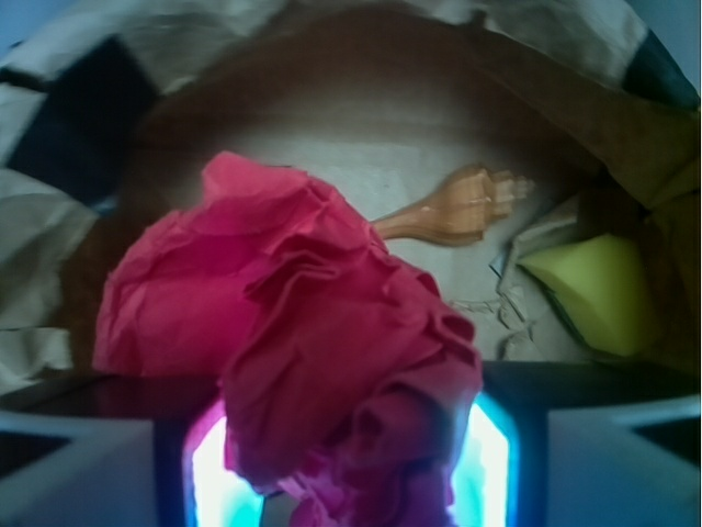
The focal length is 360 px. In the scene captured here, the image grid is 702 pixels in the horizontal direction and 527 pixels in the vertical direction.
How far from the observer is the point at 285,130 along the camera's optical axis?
16.6 centimetres

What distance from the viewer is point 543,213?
0.175 meters

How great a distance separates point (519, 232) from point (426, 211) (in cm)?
5.2

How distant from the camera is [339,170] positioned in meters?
0.169

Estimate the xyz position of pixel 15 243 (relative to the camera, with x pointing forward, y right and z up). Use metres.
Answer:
(0.079, -0.075, 0.006)

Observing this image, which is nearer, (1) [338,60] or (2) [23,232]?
(2) [23,232]

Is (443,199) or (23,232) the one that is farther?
(443,199)

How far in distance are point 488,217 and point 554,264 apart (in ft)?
0.118

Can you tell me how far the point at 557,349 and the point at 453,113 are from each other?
131 mm

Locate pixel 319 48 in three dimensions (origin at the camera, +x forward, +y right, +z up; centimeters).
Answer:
(16.5, -0.6, 10.3)

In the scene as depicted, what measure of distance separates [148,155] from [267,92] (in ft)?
0.202

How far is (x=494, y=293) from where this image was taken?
18.3 cm

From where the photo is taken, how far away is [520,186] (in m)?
0.165

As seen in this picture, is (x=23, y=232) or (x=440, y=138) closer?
(x=23, y=232)

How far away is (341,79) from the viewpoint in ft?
0.540

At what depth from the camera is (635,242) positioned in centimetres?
15.3

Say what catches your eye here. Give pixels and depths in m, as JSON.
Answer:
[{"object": "yellow sponge wedge", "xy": [597, 288], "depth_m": 0.152}, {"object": "brown paper bag", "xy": [362, 76], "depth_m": 0.165}, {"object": "orange-brown seashell", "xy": [461, 205], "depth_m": 0.162}]

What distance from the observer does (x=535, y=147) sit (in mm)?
172
